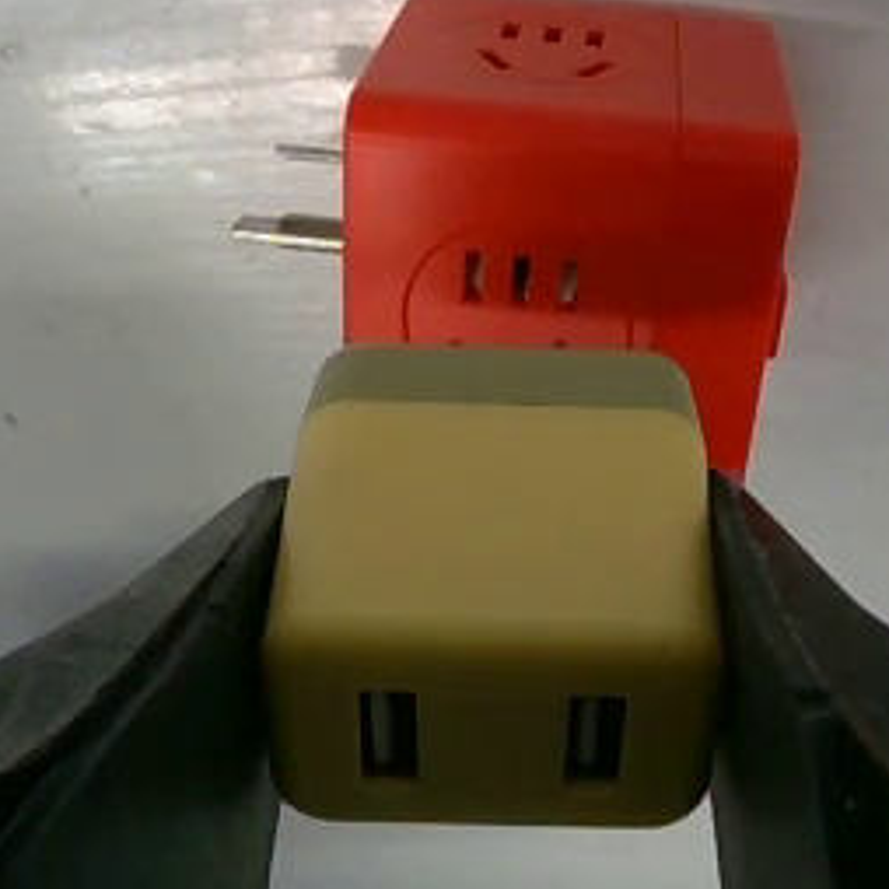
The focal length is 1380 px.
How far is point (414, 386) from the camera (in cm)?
14.4
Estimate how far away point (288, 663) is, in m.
0.119
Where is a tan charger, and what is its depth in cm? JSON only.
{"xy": [495, 656], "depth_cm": 11.8}
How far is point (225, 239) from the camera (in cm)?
25.0
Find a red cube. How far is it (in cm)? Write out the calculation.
Pixel: (558, 183)
Endpoints: (345, 193), (785, 253)
Size in the image = sqrt((785 - 345)**2 + (253 - 193)**2) = 444 px
Real size ~ 5.8 cm
Distance = focal length * real size / size in the image = 1380 * 5.8 / 444 = 18.0 cm
